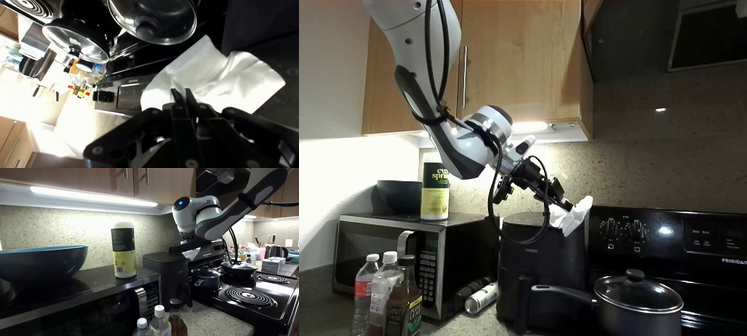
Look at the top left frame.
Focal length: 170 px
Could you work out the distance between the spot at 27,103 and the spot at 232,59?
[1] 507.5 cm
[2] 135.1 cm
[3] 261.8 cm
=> 1
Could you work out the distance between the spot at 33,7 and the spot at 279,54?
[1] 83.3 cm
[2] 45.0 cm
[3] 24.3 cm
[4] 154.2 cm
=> 1
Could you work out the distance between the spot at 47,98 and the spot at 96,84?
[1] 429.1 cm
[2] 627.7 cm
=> 1
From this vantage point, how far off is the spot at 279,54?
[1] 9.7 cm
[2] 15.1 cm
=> 2
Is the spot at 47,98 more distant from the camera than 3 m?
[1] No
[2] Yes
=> 2
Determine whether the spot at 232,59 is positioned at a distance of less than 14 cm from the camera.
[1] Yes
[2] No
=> 2
